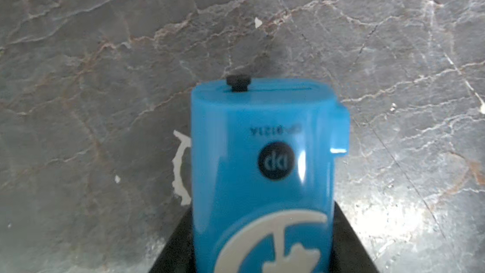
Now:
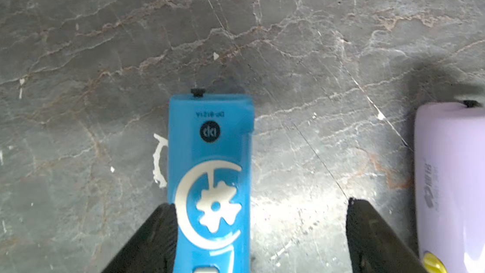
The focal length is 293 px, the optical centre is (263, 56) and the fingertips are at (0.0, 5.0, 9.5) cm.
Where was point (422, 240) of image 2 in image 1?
out of view
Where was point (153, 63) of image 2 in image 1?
[172, 32]
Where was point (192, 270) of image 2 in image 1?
out of view
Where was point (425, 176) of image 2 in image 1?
out of view
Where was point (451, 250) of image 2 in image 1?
out of view
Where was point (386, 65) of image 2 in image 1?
out of view
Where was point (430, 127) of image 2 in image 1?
out of view
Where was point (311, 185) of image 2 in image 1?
[388, 205]
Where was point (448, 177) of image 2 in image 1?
out of view
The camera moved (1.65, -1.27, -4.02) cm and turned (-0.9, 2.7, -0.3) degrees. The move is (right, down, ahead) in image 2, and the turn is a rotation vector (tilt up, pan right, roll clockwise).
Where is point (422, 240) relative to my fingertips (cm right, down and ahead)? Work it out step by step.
Match in image 1: out of view, so can't triangulate
Estimated depth ≈ 14.4 cm
Right of the camera ≈ 7.9 cm
Down from the camera ≈ 8.5 cm
Offset = (right, down, depth) - fingertips = (7.9, 8.5, 14.4) - (0.0, 5.0, 9.5) = (7.9, 3.5, 4.9) cm
Is that point where the fingertips would close? no
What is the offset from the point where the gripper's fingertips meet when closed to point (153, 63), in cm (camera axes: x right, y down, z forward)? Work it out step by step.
Match in image 1: (172, 32)
Lens distortion: small
Without the rotation = (172, 32) rotated by (0.9, -2.7, 0.3) degrees = (157, 26)
Parallax in y = 26 - 63 = -37 px
Pixels from centre = 26 - 56 = -30 px
Depth = (focal length · move down - pixels from centre · move ahead) / parallax = (293 · (-1.27) - (-30) · (-4.02)) / (-37) = (-372.11 - 120.6) / (-37) = -492.71 / (-37) = 13.3 cm
Right of the camera = (x - centre x) · depth / focal length = (153 - 263) · 13.3 / 293 = -5.0 cm
Down from the camera = (y - centre y) · depth / focal length = (63 - 56) · 13.3 / 293 = 0.3 cm
Offset = (right, down, depth) - fingertips = (-5.0, 0.3, 13.3) - (0.0, 5.0, 9.5) = (-5.0, -4.7, 3.8) cm
Is that point where the fingertips would close? no
